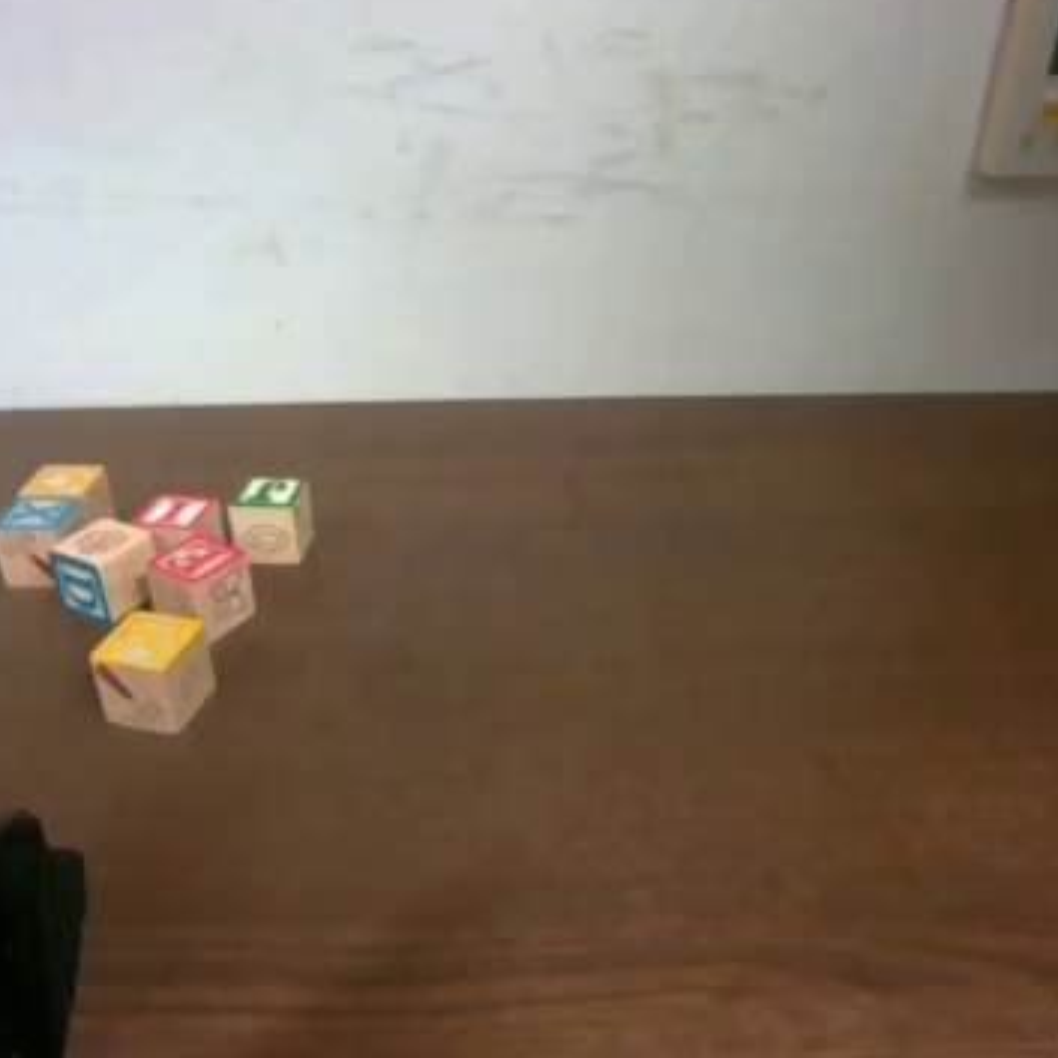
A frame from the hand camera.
- Suppose a sheet of paper hides the photo's right half. Would most of the yellow-faced cube @ (x=151, y=657) be hidden?
- no
- If I flick the yellow-faced cube @ (x=151, y=657) sideways toward whichever left-or-right border of the image is closest, does it go right or left?
- left
